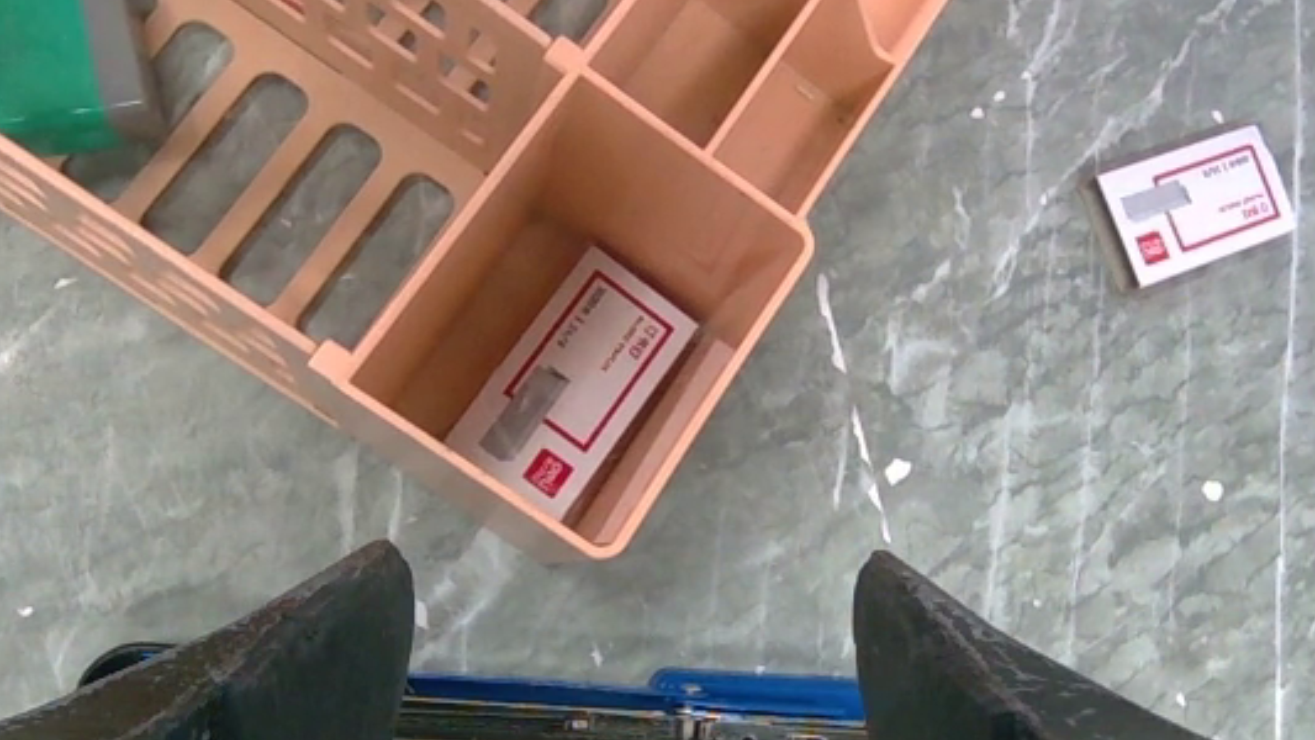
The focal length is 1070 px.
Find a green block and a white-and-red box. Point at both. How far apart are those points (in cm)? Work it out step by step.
Green block: pixel (18, 33), depth: about 25.4 cm
White-and-red box: pixel (548, 420), depth: about 28.3 cm
Difference in the image plane: about 15.6 cm
Depth difference = 28.3 - 25.4 = 2.9 cm
Total distance = sqrt(difference in the image plane^2 + depth difference^2) = sqrt(15.6^2 + 2.9^2) = 15.9 cm
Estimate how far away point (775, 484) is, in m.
0.312
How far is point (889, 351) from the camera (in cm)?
32.6
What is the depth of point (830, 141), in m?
0.298
